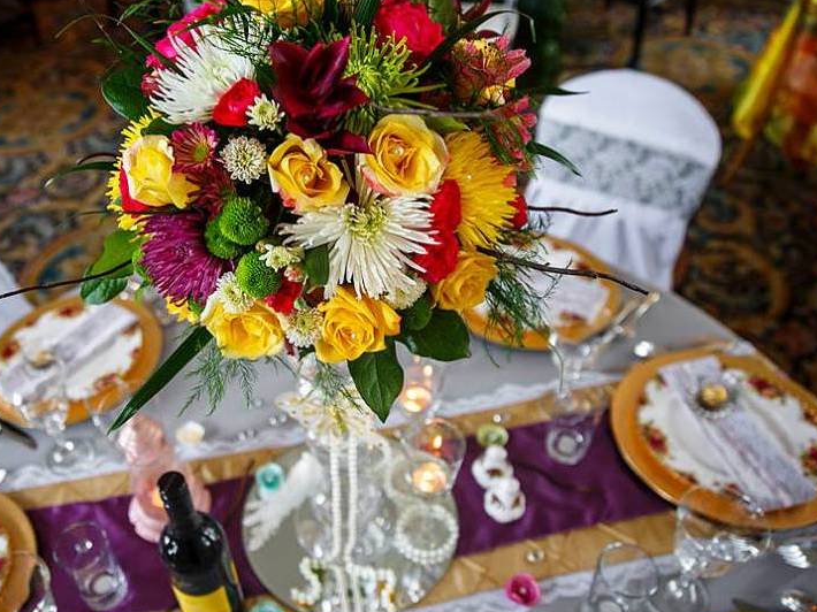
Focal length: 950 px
<question>What is the distance between the camera and the white folded napkin at x=740, y=440? I need it in metres.</question>
<answer>1.34 meters</answer>
<question>How far back from the lens is the dinner plate at x=768, y=388? I need it in metres.</question>
<answer>1.40 meters</answer>
<question>Where along the depth axis is the wine glass at x=707, y=555, counting from the camera? I need it in metres.</question>
<answer>1.19 meters</answer>
